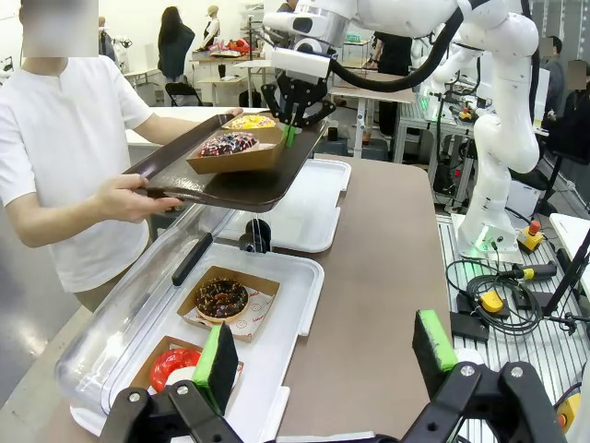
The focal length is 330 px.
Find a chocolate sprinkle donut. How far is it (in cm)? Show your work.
Location: (222, 299)
Opposite edges: (196, 298), (247, 298)
Size in the image = 247 - 196 = 51 px
Real size ≈ 8.9 cm
Depth = focal length · real size / size in the image = 330 · 8.9 / 51 = 57.6 cm
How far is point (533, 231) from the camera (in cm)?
91.1
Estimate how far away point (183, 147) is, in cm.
62.6
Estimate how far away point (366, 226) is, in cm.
79.5
